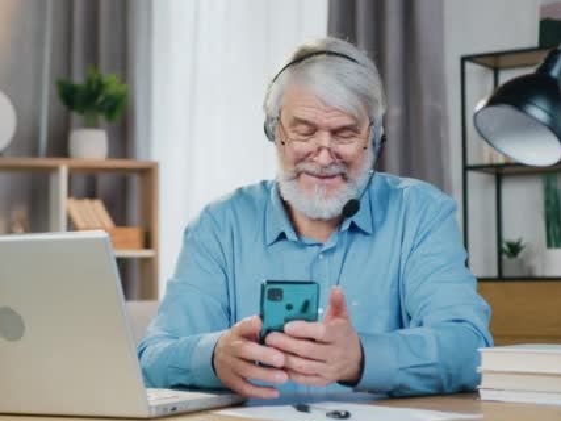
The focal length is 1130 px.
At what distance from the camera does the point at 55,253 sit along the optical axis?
1.49 meters

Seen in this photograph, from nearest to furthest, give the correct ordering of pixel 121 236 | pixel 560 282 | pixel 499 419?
pixel 499 419, pixel 560 282, pixel 121 236

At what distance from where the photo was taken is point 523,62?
421 cm

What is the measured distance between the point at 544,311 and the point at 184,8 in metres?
2.13

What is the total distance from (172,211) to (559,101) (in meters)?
3.55

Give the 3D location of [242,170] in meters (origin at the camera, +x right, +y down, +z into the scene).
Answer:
(-0.16, -0.17, 4.71)

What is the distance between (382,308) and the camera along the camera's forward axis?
87.5 inches

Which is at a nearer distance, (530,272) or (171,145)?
(530,272)

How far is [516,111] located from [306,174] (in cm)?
82

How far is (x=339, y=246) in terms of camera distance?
7.41 ft

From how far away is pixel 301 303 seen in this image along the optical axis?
163 centimetres

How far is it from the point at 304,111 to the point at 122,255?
2.48m

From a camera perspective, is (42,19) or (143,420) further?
(42,19)

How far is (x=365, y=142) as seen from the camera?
2.27m

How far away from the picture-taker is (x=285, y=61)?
7.58 ft

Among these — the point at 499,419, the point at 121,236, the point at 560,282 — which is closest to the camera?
the point at 499,419

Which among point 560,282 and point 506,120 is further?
point 560,282

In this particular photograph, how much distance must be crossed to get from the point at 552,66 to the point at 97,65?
12.6 ft

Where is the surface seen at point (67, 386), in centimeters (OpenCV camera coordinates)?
(-29, 24, 156)

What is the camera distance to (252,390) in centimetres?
171

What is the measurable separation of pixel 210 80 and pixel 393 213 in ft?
8.82

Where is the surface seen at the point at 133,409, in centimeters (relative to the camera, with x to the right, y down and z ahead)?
(-20, 27, 153)

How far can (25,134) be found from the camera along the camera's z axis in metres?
5.14
